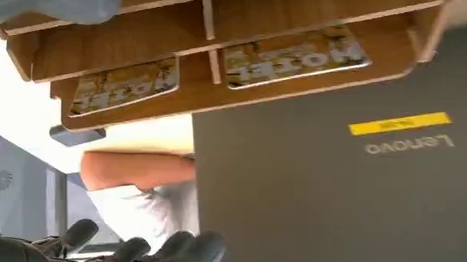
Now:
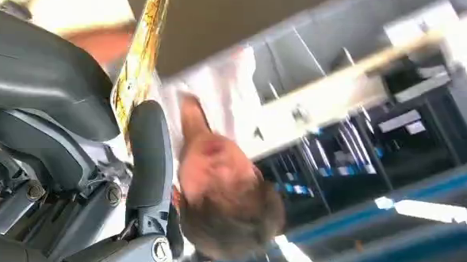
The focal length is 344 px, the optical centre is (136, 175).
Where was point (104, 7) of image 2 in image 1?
[175, 136]
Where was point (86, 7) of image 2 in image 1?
[157, 133]
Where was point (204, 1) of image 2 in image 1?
[274, 219]
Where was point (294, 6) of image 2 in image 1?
out of view
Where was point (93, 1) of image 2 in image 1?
[167, 131]
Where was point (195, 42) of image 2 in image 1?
out of view
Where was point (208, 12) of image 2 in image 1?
[276, 234]
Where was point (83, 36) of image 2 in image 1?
[147, 153]
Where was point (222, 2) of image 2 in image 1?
[293, 229]
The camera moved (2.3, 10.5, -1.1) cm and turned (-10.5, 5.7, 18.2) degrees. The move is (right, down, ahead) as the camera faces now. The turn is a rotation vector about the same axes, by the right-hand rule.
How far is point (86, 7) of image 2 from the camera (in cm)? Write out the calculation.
Same point in image 1: (157, 133)
Lens distortion: small
Corrected for the turn = (157, 133) rotated by (10.5, -5.7, -18.2) degrees = (98, 69)
Disparity in y = 69 − 7 = 62 px
Pixels from centre = 69 − 175 = -106 px
Depth = (focal length × move down − pixels from centre × move ahead) ÷ disparity = (344 × 10.5 − (-106) × (-1.1)) ÷ 62 = (3612 − 116.6) ÷ 62 = 3495.4 ÷ 62 = 56.4 cm
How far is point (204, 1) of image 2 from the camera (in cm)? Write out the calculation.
Same point in image 1: (274, 219)
Lens distortion: small
Corrected for the turn = (274, 219) rotated by (10.5, -5.7, -18.2) degrees = (233, 118)
Disparity in y = 118 − 1 = 117 px
Pixels from centre = 118 − 175 = -57 px
Depth = (focal length × move down − pixels from centre × move ahead) ÷ disparity = (344 × 10.5 − (-57) × (-1.1)) ÷ 117 = (3612 − 62.7) ÷ 117 = 3549.3 ÷ 117 = 30.3 cm
